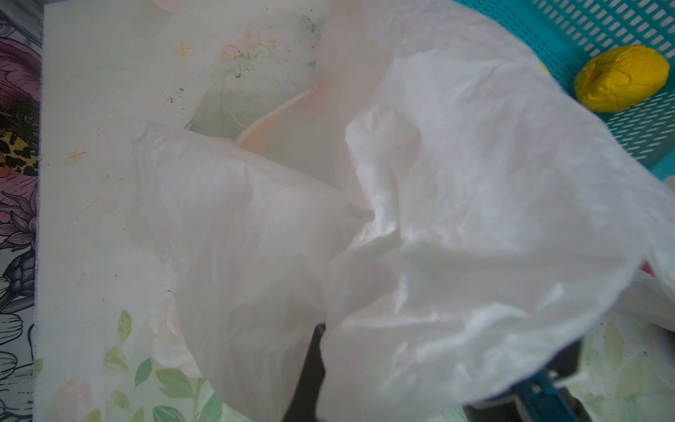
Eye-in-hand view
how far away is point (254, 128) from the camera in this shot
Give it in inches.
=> 12.7 inches
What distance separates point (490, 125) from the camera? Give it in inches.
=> 3.1 inches
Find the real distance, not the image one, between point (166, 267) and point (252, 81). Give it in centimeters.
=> 25.5 centimeters
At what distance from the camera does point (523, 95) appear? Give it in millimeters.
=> 81 millimeters
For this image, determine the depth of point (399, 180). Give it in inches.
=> 3.1 inches
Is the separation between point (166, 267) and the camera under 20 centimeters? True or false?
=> false
